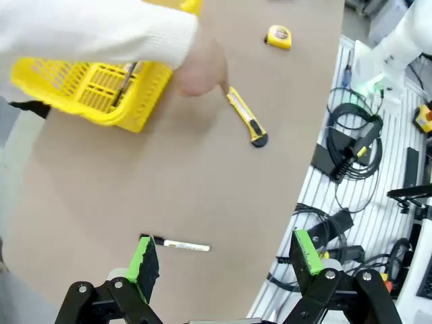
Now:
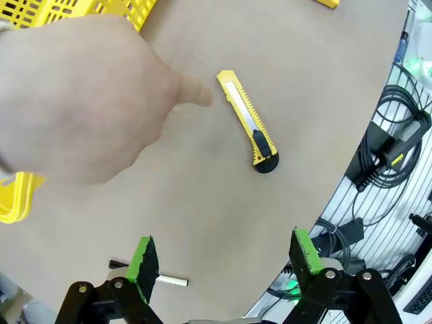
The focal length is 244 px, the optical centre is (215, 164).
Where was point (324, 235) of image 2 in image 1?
[319, 225]
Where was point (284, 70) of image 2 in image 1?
[263, 85]
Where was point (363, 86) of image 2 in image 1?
[315, 91]
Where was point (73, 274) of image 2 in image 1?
[101, 255]
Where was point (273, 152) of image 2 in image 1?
[264, 132]
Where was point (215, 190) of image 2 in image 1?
[228, 162]
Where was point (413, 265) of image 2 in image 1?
[410, 249]
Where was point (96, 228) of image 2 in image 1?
[133, 202]
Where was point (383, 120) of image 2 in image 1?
[344, 128]
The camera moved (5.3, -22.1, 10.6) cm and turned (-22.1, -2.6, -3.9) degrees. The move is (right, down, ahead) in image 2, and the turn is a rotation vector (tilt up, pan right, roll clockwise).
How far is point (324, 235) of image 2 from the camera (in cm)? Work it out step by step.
In image 1: (319, 225)
Lens distortion: too large to triangulate
Depth by eye ~ 50.7 cm
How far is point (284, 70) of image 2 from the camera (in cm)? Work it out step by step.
In image 1: (263, 85)
Lens distortion: too large to triangulate
Depth by eye ~ 30.1 cm
